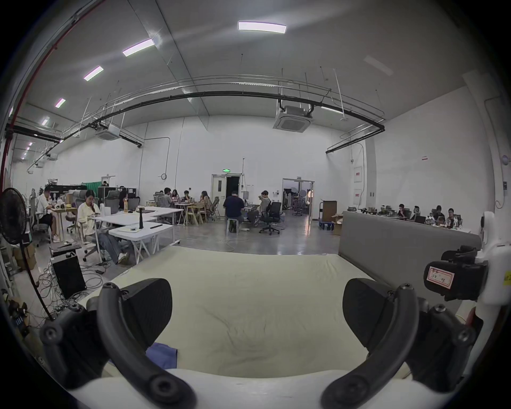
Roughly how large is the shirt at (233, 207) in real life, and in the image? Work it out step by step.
Physical size ≈ 59.0 cm
Opposite edges: (233, 196), (233, 217)
Apparent size = 217 - 196 = 21 px
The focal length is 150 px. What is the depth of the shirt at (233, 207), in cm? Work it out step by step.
Distance = focal length × physical size / apparent size = 150 × 59.0 / 21 = 421.4 cm
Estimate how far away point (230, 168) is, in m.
7.286
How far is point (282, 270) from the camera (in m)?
1.221
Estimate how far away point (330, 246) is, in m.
3.477
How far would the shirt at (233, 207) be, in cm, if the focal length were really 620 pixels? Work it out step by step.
Distance = focal length × physical size / apparent size = 620 × 59.0 / 21 = 1741.9 cm
